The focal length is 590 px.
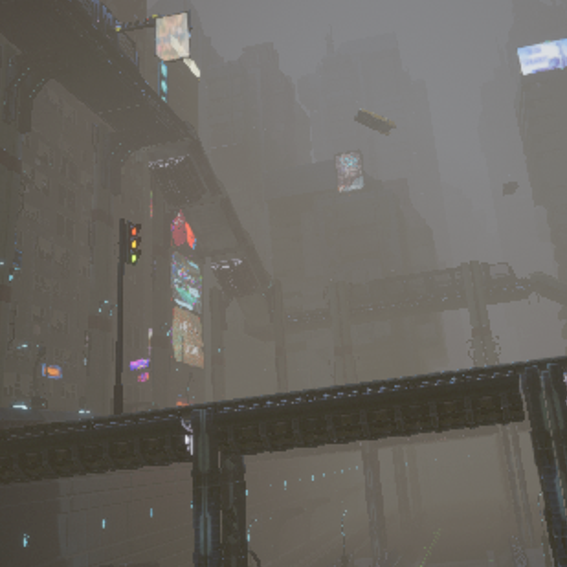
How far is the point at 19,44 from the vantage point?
42.7 meters

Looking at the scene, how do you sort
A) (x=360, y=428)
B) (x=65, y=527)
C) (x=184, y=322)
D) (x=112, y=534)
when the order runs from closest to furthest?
1. (x=360, y=428)
2. (x=65, y=527)
3. (x=112, y=534)
4. (x=184, y=322)

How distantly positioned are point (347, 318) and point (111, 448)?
157ft

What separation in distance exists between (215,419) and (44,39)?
31048 millimetres

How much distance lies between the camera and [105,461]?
84.1 feet

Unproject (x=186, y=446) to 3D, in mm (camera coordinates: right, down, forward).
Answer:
(-3633, 6519, 24656)

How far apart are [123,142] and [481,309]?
41.4 metres

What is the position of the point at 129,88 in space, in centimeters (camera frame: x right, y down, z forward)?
(-1130, -1497, 4753)

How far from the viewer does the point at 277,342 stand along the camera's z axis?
6731 centimetres

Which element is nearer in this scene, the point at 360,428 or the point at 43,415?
the point at 360,428

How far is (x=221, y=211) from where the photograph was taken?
204ft

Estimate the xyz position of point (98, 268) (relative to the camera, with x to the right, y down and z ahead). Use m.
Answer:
(-14.22, -1.23, 50.27)

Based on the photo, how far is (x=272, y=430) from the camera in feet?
76.9

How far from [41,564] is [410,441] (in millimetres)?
32650

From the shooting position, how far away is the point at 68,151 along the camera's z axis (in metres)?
63.7

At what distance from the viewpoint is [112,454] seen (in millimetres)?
25579

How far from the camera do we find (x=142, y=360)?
6451cm

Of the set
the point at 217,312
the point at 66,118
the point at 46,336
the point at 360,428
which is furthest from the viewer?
the point at 217,312

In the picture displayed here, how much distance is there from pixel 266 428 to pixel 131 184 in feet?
163

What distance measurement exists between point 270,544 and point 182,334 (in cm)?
2621

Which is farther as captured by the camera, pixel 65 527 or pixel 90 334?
pixel 90 334

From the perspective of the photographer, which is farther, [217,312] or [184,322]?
[184,322]

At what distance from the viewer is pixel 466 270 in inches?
2653
